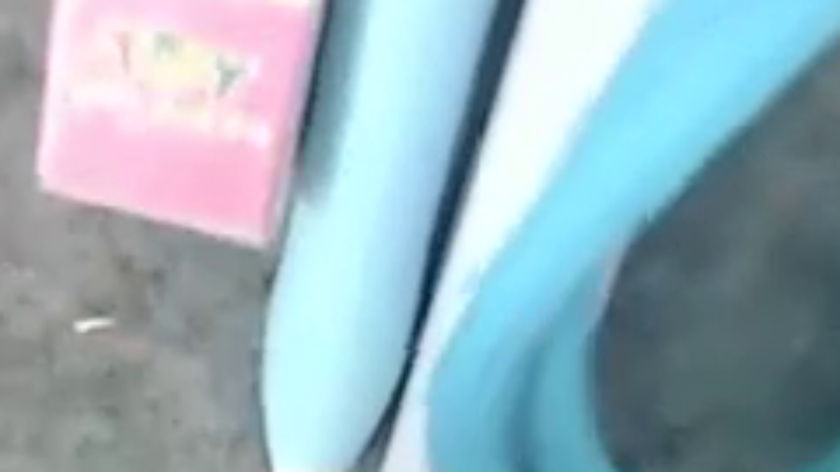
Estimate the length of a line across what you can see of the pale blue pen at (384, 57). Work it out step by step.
Physical span ≈ 1.1 cm
Endpoints: (323, 45), (477, 76)
Apparent span = √((477 − 323)² + (76 − 45)²) = 157 px
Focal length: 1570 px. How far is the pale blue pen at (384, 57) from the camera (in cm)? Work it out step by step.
Depth = focal length × physical span / apparent span = 1570 × 1.1 / 157 = 11.0 cm
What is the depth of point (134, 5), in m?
0.104
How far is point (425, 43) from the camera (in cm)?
11.2
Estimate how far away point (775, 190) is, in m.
0.121
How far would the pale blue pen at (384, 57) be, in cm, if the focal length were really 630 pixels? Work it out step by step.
Depth = focal length × physical span / apparent span = 630 × 1.1 / 157 = 4.4 cm
